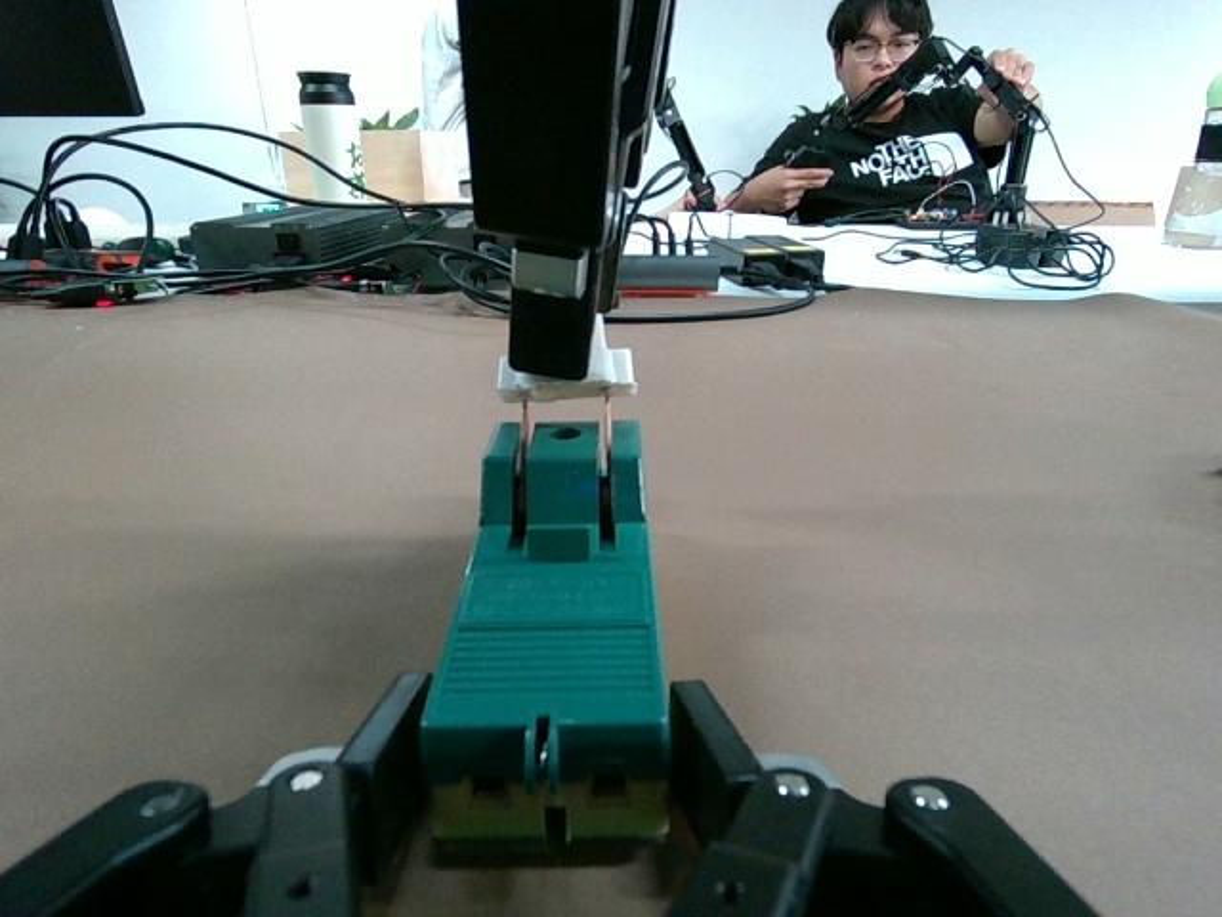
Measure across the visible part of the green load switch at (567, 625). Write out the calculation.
Actual span: about 4.2 cm
Endpoints: (449, 629), (659, 623)
Span in pixels = sqrt((659 - 449)^2 + (629 - 623)^2) = 210 px
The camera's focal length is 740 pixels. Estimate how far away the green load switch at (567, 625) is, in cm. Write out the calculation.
Distance = focal length * actual span / span in pixels = 740 * 4.2 / 210 = 14.8 cm
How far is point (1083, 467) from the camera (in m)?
0.292
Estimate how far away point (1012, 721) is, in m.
0.164
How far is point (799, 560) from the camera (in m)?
0.228
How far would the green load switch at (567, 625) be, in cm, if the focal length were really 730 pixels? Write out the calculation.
Distance = focal length * actual span / span in pixels = 730 * 4.2 / 210 = 14.6 cm
